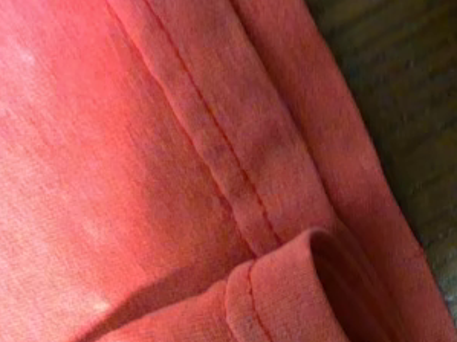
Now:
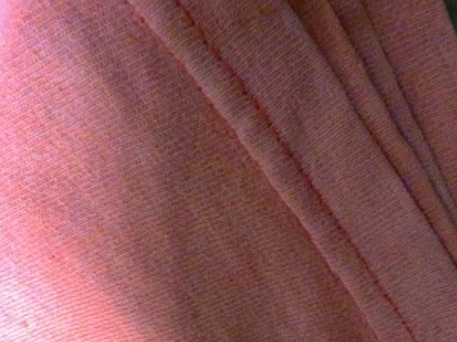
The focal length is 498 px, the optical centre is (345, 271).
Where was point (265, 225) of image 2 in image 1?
hidden
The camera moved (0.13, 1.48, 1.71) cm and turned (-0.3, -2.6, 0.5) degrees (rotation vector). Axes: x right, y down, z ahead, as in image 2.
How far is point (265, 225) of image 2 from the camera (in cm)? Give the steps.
Match in image 1: hidden, so can't triangulate
Estimated depth ~ 8.5 cm
